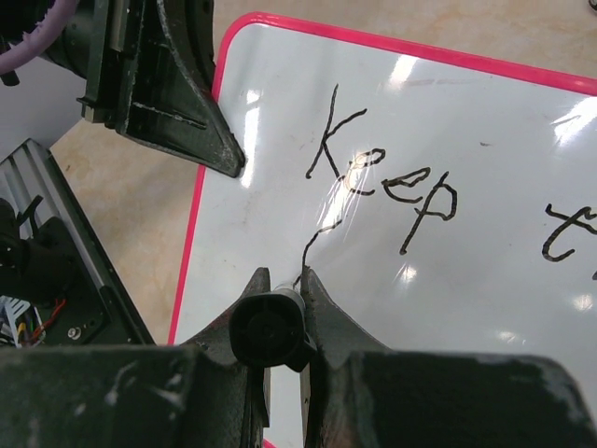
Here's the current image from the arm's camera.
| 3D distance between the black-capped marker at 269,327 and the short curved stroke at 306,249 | 144 mm. |
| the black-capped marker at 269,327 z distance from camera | 76 mm. |
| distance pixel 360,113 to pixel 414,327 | 117 mm. |
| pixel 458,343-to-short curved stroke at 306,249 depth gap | 35 mm. |
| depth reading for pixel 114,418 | 31 mm. |
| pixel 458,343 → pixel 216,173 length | 175 mm. |
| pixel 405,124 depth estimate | 180 mm. |
